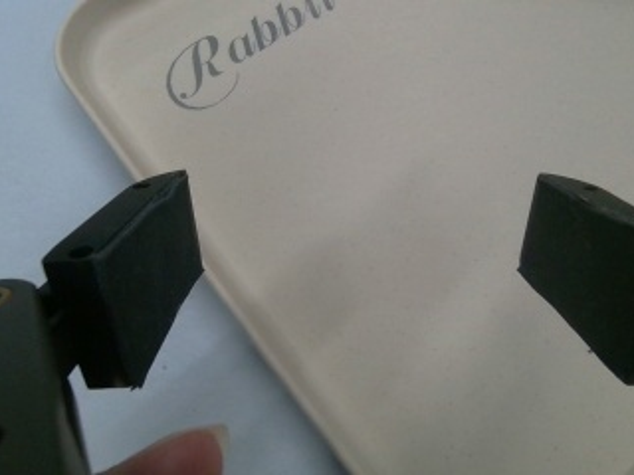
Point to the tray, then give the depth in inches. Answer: (x=393, y=129), 6.6 inches
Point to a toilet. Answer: I can't spot any toilet.
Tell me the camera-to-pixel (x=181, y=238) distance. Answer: It's 3.7 inches away.
